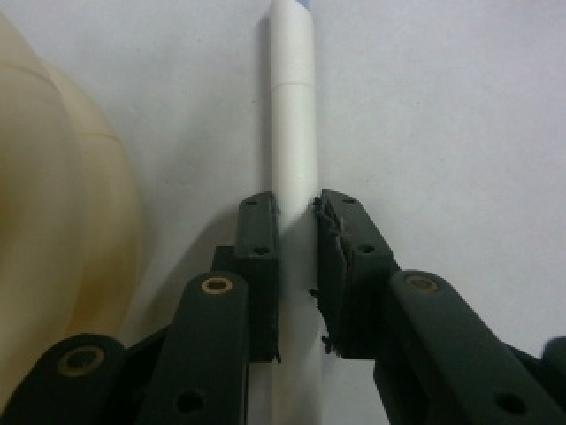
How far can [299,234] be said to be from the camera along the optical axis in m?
0.090

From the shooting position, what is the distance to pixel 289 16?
9.9cm

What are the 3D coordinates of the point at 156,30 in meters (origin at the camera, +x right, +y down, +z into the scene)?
(-0.039, -0.056, 0.116)

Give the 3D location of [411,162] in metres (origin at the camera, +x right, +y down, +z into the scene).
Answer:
(0.038, -0.015, 0.116)

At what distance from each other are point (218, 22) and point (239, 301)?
0.300ft

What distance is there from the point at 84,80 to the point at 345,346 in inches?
4.13

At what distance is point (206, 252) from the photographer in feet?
0.360

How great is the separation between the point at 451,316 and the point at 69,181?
0.220 feet

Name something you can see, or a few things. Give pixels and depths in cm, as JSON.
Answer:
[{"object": "white pen", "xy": [292, 133], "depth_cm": 9.5}]

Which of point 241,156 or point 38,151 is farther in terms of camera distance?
point 241,156

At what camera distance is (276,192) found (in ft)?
0.309

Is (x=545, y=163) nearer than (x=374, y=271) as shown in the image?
No

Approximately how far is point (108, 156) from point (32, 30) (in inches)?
2.21

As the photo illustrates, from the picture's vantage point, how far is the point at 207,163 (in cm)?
11.2

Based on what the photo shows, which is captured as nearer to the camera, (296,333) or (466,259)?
(296,333)

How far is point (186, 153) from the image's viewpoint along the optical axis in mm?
112

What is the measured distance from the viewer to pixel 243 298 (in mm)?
65

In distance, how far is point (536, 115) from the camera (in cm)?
12.0
